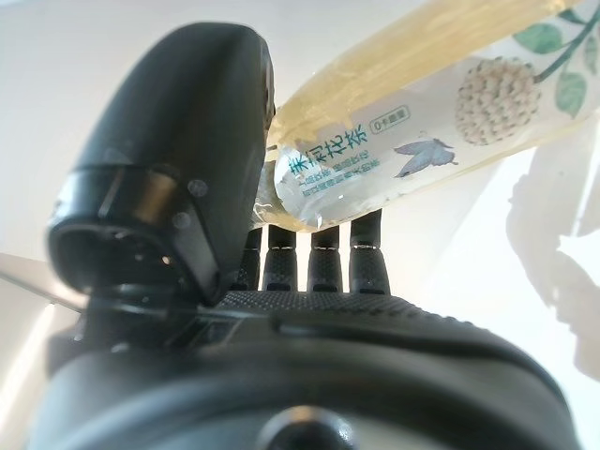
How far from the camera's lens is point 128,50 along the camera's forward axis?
0.19 metres

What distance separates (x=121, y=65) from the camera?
19.4 cm

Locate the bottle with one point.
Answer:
(421, 122)

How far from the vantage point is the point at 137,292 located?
0.06 meters

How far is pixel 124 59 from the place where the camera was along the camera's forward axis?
19.1cm

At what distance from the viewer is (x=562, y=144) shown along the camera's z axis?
0.585 ft

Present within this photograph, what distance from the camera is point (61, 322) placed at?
56.8 centimetres
